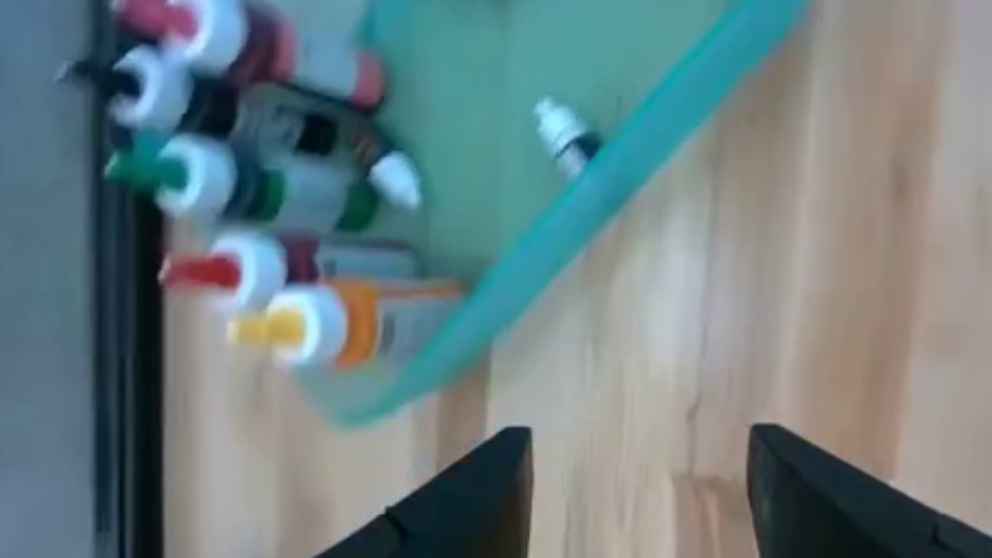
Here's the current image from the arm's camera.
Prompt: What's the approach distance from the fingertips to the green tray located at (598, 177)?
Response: 15.3 centimeters.

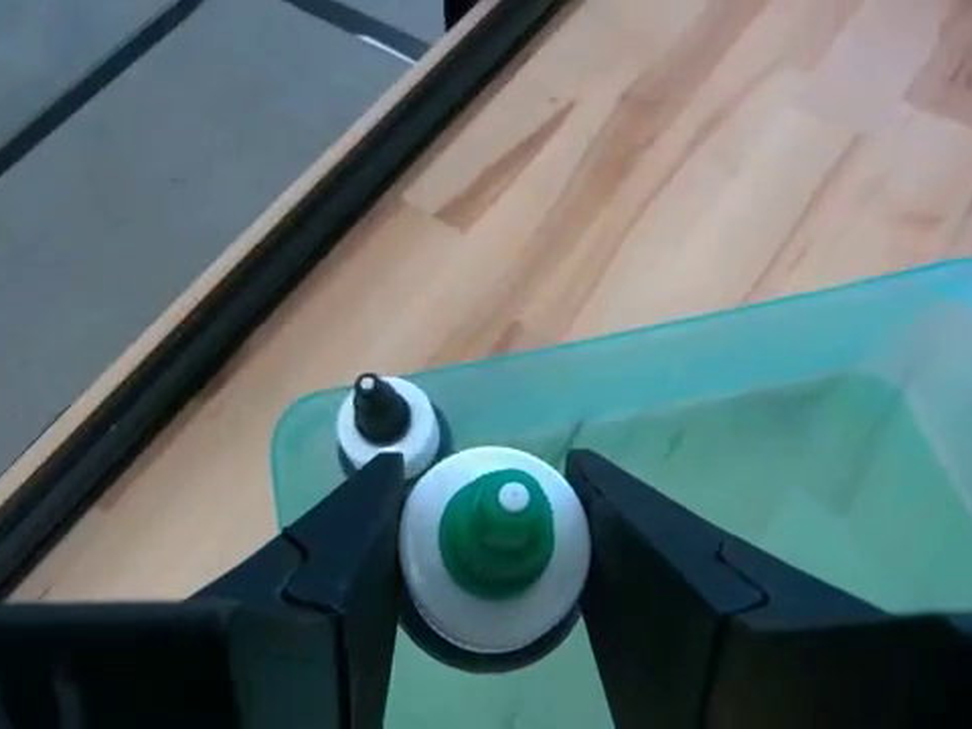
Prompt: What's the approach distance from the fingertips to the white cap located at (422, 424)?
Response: 6.5 centimeters.

